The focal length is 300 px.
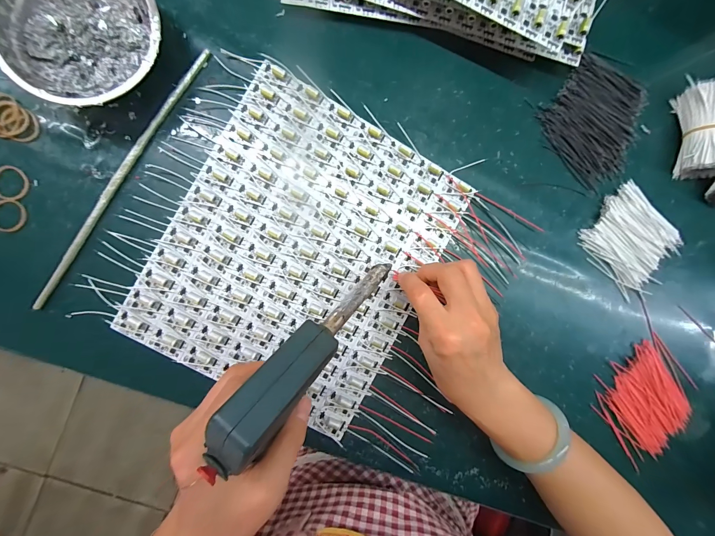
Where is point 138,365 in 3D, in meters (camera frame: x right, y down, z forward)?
(-0.206, 0.092, 0.283)

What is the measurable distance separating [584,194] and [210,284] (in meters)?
0.395

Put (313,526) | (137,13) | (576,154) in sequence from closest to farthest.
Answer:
(313,526)
(137,13)
(576,154)

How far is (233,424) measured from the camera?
148 mm

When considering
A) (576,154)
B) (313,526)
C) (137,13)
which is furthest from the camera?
(576,154)

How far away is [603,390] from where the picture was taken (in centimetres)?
32.5

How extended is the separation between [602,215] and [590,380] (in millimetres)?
179

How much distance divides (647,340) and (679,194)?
0.164 m

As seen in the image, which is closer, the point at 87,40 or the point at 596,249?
the point at 87,40

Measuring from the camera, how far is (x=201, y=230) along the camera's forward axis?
28.5cm

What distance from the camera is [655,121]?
1.061 ft

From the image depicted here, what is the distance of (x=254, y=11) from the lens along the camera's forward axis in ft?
0.939

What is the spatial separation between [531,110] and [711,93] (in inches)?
6.75

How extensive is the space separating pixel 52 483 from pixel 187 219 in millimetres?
1355

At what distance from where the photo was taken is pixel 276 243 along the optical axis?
0.292 metres

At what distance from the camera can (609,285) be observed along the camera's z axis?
327 millimetres

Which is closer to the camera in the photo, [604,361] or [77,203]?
[77,203]

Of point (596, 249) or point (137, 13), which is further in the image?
point (596, 249)

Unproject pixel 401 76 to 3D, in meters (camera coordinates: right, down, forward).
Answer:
(0.044, -0.192, 0.301)

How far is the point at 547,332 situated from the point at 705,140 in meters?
0.246

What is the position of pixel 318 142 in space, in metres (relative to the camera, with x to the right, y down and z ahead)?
(-0.038, -0.122, 0.292)

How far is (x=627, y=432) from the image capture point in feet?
1.073

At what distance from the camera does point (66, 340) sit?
0.275 meters
